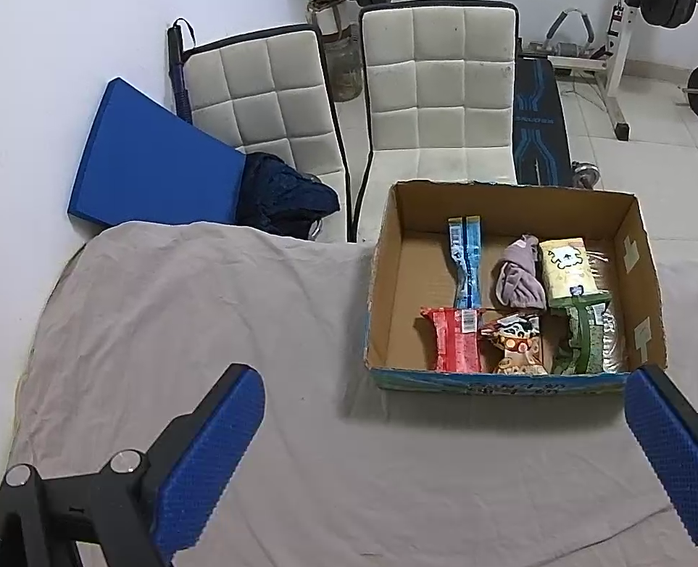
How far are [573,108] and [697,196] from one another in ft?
2.377

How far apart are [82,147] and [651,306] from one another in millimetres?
977

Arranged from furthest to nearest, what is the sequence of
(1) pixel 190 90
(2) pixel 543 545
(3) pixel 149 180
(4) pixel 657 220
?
(4) pixel 657 220
(1) pixel 190 90
(3) pixel 149 180
(2) pixel 543 545

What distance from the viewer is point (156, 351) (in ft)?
2.016

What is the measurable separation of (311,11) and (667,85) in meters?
1.921

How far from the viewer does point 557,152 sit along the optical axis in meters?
1.435

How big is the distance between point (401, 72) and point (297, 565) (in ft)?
3.412

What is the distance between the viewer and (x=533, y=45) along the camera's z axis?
70.99 inches

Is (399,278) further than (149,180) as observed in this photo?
No

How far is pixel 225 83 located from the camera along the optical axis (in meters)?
0.995

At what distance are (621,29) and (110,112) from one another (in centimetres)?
195.8

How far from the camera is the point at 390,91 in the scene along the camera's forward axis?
3.462 ft

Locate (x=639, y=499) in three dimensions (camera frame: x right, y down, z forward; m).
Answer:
(0.320, 0.268, 0.396)

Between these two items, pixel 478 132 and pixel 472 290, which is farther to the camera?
pixel 478 132

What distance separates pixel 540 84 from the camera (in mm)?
1595

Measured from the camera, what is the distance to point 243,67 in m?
0.967

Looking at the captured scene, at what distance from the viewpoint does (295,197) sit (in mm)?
1078

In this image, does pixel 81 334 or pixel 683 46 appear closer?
pixel 81 334

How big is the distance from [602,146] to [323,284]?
158.2cm

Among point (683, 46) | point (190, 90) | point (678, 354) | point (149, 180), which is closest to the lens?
point (678, 354)

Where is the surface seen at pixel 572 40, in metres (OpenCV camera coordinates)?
(1.045, -1.180, 1.723)

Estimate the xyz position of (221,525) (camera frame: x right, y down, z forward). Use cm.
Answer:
(-16.9, 29.5, 47.5)

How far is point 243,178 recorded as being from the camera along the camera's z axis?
3.554 feet
